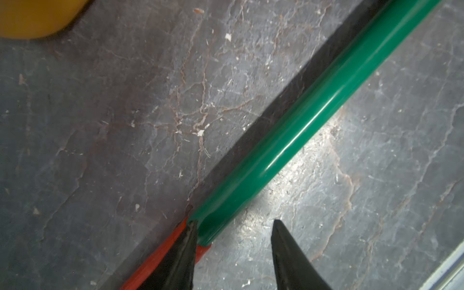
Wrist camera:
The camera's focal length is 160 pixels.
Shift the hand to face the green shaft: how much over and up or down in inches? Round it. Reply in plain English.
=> The gripper is lined up with the green shaft once it moves 3 inches to the right and 4 inches up.
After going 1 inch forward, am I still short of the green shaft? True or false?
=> True.
